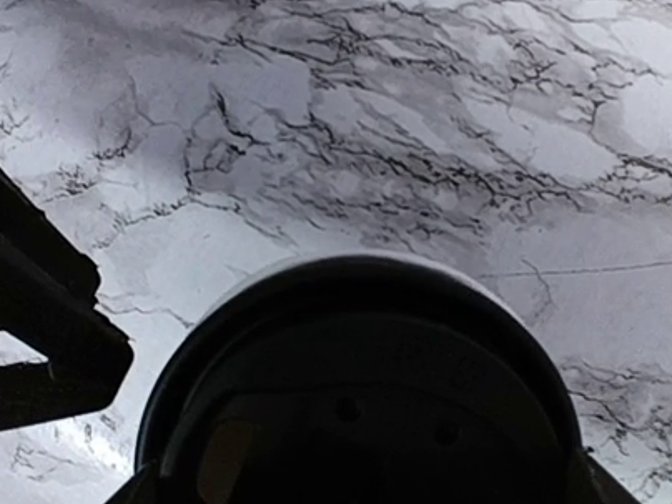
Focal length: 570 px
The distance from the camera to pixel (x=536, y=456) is 9.2cm.
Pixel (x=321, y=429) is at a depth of 9.3cm.
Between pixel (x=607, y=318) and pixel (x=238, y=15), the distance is 21.0cm.
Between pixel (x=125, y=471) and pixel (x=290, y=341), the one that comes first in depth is pixel (x=290, y=341).
